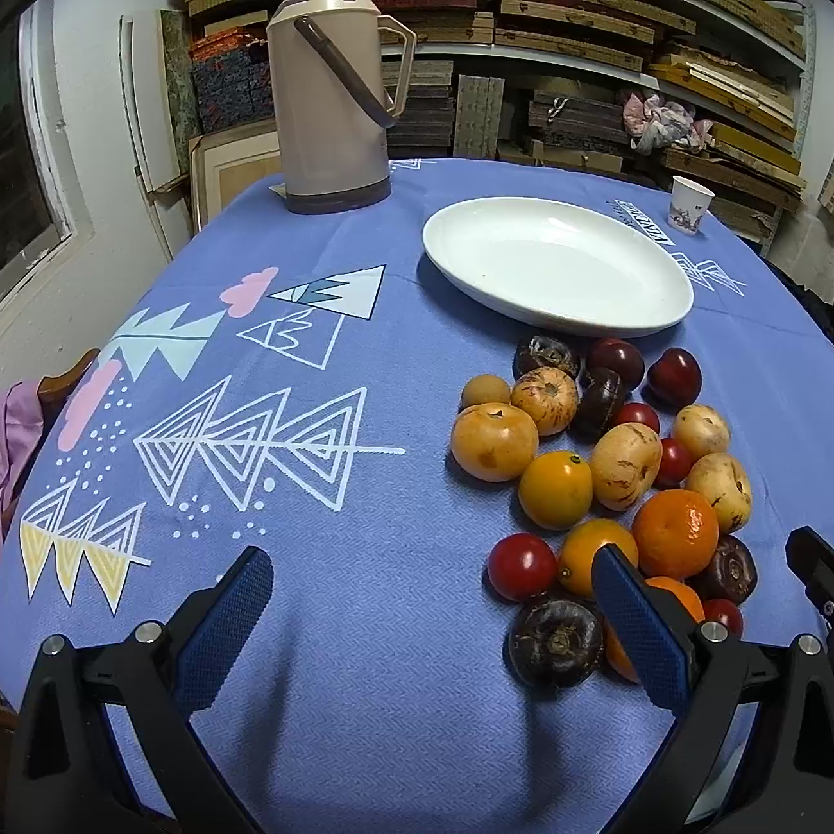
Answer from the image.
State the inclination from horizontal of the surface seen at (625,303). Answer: about 3°
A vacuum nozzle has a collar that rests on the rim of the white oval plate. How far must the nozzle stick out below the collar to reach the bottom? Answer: about 32 mm
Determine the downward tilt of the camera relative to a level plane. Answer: about 50°
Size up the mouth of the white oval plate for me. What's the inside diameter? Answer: about 248 mm
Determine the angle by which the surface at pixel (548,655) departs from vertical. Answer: about 81°
